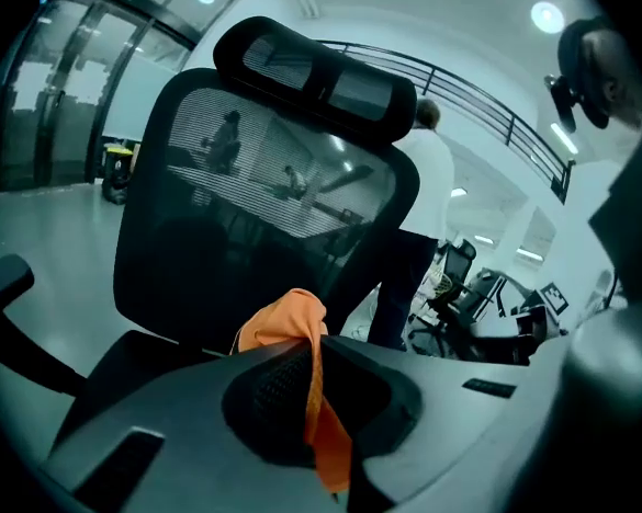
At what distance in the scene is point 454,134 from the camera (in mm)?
1534

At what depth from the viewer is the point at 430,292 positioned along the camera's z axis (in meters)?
1.429

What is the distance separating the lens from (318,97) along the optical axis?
8.04 inches

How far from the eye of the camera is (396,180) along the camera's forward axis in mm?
277

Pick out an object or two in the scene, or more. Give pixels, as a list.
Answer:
- black chair (244, 211)

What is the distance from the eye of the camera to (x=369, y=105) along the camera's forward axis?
205 millimetres

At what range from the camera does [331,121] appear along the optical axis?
0.232 meters

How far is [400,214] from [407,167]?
9.2cm

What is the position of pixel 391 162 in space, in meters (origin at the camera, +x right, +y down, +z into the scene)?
(0.131, -0.173, 0.268)

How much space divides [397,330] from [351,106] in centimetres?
101.1

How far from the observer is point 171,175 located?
0.195m

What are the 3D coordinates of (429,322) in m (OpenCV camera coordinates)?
(1.374, 0.853, 1.823)

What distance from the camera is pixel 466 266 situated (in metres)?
1.597
